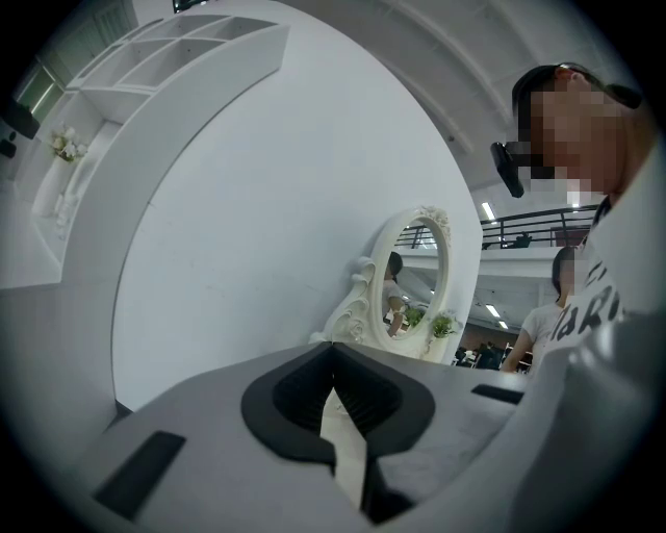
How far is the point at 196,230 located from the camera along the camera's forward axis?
39.4 centimetres

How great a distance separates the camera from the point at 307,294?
1.729ft

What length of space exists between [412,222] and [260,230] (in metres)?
0.589

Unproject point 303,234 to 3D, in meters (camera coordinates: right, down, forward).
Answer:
(-0.097, -0.111, 0.516)

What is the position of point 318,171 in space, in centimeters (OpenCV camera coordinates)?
(-5.0, -35.6, 52.5)

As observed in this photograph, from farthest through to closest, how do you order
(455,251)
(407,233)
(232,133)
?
(455,251) → (407,233) → (232,133)

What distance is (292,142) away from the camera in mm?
485

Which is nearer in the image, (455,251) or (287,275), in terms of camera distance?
(287,275)

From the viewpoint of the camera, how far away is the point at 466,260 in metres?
0.927

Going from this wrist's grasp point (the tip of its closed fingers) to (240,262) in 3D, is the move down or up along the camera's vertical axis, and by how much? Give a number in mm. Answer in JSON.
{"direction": "up", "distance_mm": 69}

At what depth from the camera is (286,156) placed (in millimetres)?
482

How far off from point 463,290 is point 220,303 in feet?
4.466

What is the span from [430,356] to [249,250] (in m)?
0.949

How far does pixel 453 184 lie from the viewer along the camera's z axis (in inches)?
34.46

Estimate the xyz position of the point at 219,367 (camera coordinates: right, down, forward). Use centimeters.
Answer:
(-38.7, 34.3, 41.5)

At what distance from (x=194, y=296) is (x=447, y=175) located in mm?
1502

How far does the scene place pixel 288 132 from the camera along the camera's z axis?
477mm

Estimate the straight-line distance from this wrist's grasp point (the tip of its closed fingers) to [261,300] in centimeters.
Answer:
43.6

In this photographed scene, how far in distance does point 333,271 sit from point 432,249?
1.850 ft

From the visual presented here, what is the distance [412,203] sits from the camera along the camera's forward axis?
2.281 ft

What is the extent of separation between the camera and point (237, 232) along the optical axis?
0.443 m

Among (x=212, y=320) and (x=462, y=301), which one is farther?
(x=462, y=301)

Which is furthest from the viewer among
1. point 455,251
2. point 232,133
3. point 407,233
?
point 455,251

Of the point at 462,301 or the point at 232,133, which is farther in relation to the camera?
the point at 462,301

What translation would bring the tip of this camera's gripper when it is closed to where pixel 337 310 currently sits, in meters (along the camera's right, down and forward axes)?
(0.009, 0.087, 0.395)

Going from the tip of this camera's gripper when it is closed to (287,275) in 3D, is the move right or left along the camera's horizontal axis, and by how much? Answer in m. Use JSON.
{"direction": "left", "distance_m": 0.154}

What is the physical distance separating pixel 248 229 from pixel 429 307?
2.975 feet
